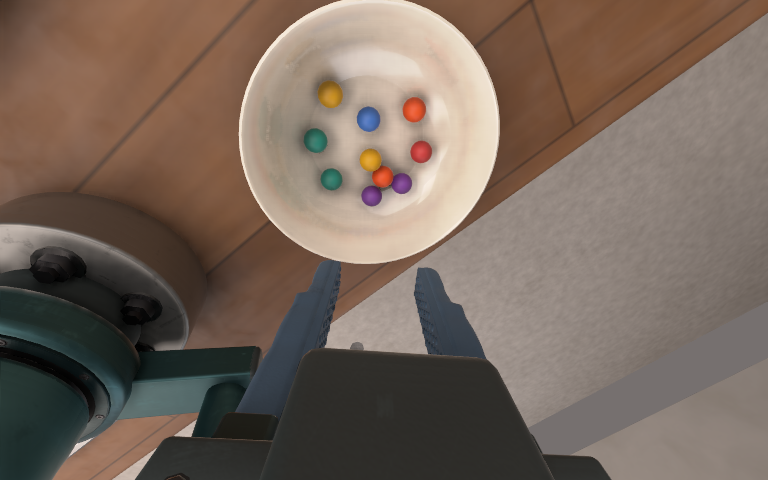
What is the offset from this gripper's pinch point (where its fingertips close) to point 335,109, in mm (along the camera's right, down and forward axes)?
(-29, -107, 34)

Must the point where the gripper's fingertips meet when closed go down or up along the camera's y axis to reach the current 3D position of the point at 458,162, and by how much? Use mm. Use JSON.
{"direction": "up", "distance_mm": 76}

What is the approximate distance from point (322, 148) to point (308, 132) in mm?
13

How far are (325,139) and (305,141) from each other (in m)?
0.013

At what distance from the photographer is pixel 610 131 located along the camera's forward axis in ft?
3.852

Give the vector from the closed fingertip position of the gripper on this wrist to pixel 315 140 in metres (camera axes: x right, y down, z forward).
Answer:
(-0.041, -0.085, 0.027)

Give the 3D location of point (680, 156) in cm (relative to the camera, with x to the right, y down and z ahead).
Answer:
(126.4, -35.6, 129.5)

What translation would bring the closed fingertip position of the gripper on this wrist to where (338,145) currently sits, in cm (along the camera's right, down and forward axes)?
(-2.9, -8.7, 4.6)

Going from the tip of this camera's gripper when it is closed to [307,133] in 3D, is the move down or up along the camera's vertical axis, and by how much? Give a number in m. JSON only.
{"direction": "up", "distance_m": 0.089}

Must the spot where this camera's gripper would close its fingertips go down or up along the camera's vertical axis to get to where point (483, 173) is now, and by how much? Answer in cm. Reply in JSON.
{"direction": "up", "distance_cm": 6.4}

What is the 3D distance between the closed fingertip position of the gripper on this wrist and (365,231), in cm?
7.1

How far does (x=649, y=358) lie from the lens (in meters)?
2.185

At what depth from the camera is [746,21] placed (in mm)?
225

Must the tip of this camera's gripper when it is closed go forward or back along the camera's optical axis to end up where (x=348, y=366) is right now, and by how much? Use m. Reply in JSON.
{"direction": "back", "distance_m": 0.123}

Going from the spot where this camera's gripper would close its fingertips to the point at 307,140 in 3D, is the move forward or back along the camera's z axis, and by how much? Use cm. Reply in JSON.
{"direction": "forward", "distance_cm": 2.8}

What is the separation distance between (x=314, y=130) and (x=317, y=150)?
0.041 feet

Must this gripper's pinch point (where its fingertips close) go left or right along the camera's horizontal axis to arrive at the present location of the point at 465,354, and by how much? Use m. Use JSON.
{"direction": "right", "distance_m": 0.030}

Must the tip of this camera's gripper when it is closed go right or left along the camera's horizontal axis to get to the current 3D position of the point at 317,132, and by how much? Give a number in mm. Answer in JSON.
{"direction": "left", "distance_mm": 39}

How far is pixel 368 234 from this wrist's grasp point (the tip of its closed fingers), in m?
0.068

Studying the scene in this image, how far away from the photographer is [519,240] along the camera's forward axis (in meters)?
1.383
